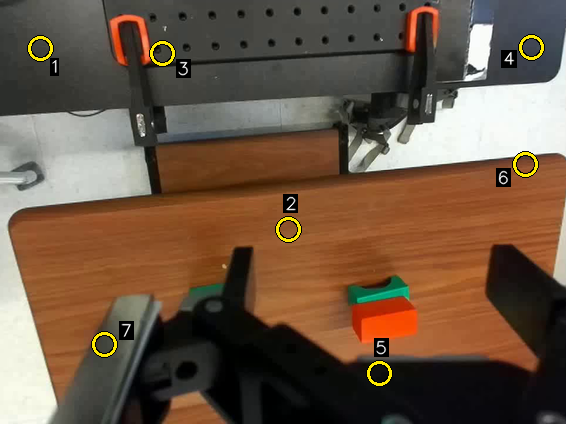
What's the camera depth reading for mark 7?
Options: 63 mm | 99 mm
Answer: 99 mm
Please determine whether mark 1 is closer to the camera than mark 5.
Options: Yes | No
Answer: No
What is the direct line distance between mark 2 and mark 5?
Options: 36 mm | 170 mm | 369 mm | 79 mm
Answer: 369 mm
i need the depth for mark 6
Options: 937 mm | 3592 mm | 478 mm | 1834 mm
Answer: 478 mm
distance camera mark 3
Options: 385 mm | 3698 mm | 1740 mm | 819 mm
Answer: 385 mm
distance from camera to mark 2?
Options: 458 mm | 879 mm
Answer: 458 mm
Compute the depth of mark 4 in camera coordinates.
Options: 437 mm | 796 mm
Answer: 437 mm
